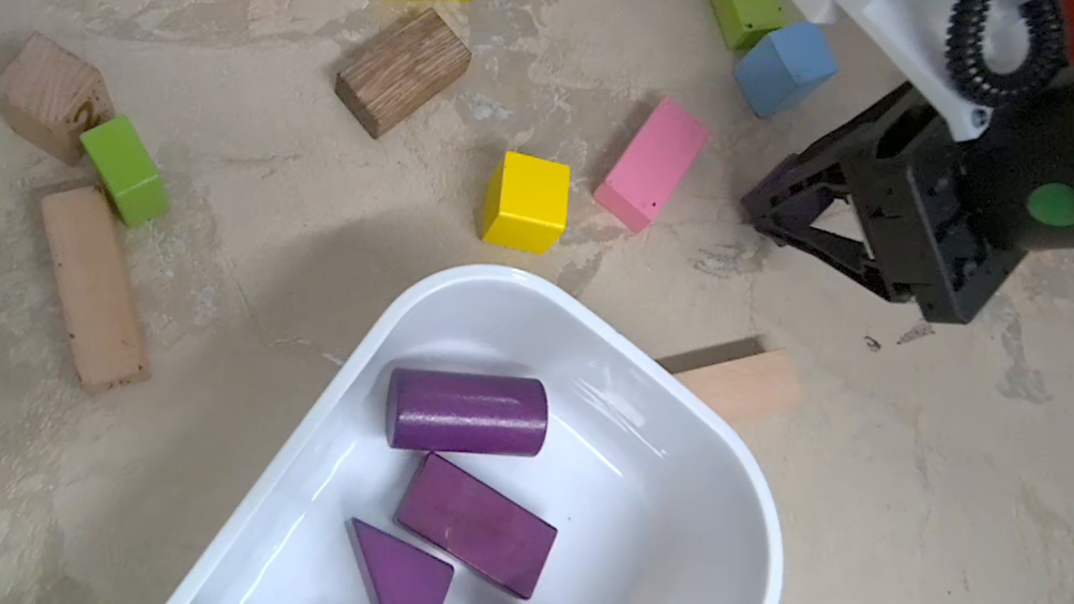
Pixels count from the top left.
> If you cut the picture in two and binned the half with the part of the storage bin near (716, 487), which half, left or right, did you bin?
Right.
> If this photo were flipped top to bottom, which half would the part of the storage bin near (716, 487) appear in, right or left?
Right.
